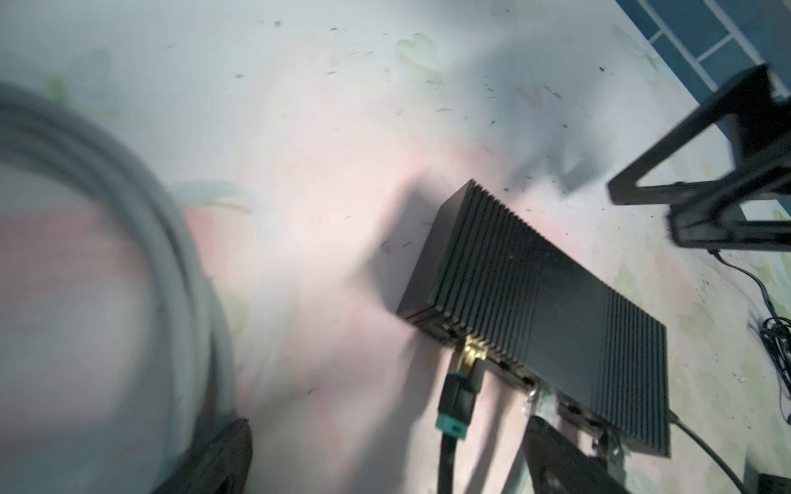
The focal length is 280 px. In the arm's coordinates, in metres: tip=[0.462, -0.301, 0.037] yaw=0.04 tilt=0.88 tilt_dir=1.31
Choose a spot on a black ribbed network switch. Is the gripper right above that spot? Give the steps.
Black ribbed network switch: pixel (495, 285)
Spot straight below the gripper: (363, 420)
Error right in the image ≈ 0.053 m
Error up in the image ≈ 0.051 m
Image right, in the arm's axes = (cos(yaw), sin(yaw)) = (cos(0.04), sin(0.04)) = (0.999, 0.040)
Image up, in the arm's axes = (-sin(yaw), cos(yaw)) = (-0.040, 0.999)
Move = error right × image right + error up × image up = 0.053 × (0.999, 0.040) + 0.051 × (-0.040, 0.999) = (0.051, 0.053) m
New position = tip + move = (0.462, -0.301) + (0.051, 0.053) = (0.513, -0.248) m
Distance to move = √(0.051² + 0.053²) = 0.074 m
Lined up (within 0.02 m)? 0.074 ≥ 0.02, so no
